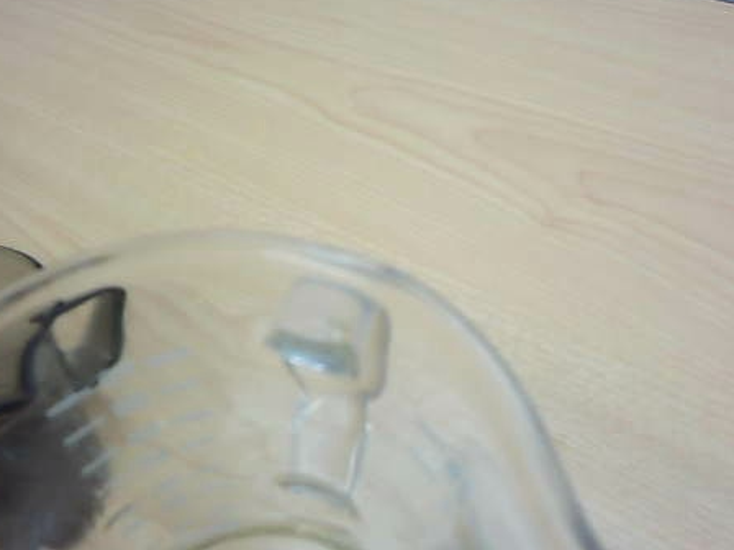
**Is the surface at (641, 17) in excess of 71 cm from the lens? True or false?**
false

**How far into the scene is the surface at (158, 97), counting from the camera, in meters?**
approx. 0.347 m

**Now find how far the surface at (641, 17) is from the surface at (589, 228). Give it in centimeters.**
approx. 19.2 cm

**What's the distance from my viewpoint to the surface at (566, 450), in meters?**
approx. 0.200 m

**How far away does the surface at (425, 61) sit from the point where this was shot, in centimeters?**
approx. 37.3 cm

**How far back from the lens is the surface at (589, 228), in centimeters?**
approx. 27.2 cm

